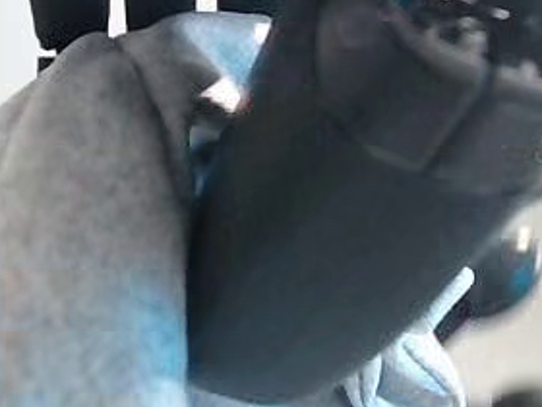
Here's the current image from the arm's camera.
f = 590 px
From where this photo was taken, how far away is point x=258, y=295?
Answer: 0.075 metres.
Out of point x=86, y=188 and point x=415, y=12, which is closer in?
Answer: Point x=415, y=12.
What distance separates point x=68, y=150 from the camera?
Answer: 0.080 metres.
